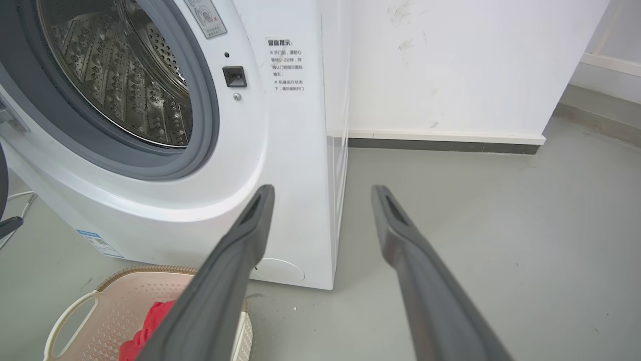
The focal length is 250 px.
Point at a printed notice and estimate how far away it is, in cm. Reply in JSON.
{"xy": [286, 55], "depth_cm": 22.6}
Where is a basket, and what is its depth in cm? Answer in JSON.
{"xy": [143, 285], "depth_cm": 48.9}
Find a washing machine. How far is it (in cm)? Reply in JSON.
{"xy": [174, 98], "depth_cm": 68.2}
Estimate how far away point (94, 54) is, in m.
0.520
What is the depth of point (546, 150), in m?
0.878
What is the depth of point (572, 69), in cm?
67.2
